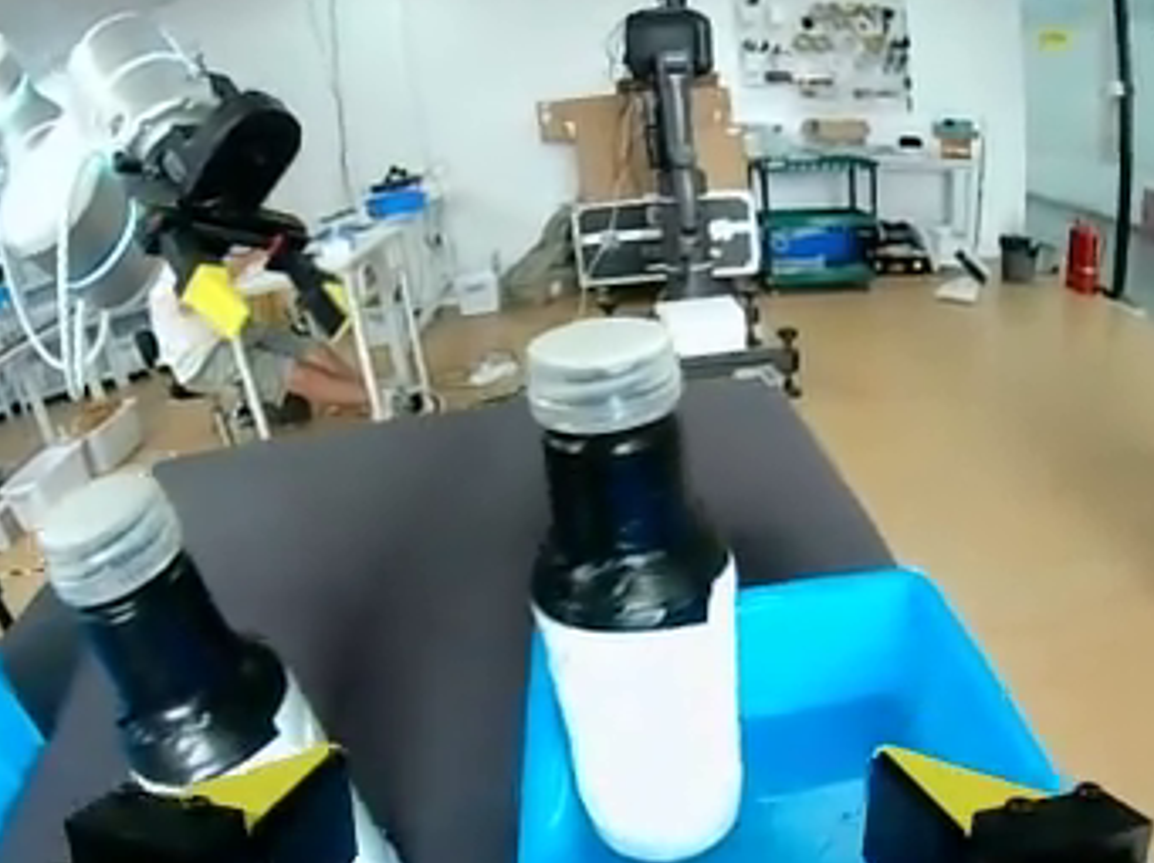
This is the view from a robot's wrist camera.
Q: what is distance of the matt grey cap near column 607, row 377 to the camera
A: 6.9 inches
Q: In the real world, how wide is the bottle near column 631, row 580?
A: 2.4 inches
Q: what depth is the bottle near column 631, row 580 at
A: 7.7 inches
